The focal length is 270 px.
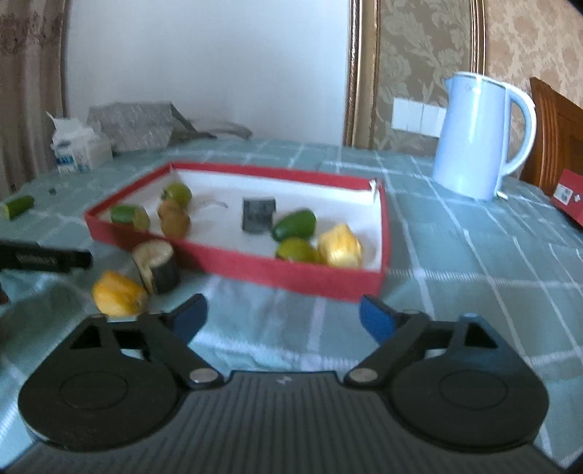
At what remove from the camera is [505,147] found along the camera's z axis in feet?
1.186

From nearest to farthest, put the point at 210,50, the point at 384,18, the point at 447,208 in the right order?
the point at 447,208, the point at 384,18, the point at 210,50

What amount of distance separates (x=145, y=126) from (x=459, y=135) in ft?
2.288

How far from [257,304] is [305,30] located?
0.813 meters

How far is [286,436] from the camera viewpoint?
39 mm

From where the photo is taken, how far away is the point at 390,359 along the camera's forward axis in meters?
0.061

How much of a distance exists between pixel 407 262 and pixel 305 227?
4.29 inches

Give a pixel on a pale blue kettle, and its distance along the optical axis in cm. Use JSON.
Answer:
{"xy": [480, 136], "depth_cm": 37.6}

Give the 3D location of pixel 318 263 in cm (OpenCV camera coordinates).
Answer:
(2.8, 2.5, 21.4)

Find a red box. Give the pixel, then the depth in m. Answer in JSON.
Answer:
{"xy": [255, 265], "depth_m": 0.200}

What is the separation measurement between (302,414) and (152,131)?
688mm

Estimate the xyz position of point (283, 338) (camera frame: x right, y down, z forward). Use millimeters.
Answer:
(1, 73, 175)

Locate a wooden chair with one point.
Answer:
[554,135]

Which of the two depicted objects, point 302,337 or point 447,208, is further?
point 447,208

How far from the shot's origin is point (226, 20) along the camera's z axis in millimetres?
673

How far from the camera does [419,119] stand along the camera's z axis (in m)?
0.647

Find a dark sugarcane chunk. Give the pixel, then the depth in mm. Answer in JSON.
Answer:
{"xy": [258, 215], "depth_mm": 261}

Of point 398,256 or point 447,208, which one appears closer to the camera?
point 398,256

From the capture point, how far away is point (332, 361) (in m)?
0.159

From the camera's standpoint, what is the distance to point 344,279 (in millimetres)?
187

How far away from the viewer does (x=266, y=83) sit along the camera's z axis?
0.764 metres
